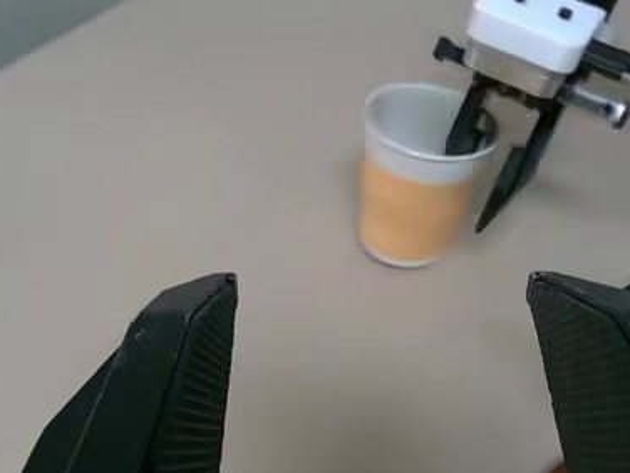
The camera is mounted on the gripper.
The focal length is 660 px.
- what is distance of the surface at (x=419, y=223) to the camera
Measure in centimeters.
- 36.0 centimeters
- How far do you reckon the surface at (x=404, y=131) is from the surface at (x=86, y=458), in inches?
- 13.0 inches
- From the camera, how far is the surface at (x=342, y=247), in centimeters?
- 40.4 centimeters
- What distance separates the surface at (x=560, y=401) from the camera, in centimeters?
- 9.4 centimeters
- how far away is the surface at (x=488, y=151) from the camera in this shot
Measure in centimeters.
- 34.1 centimeters
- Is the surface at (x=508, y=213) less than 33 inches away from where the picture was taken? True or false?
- true
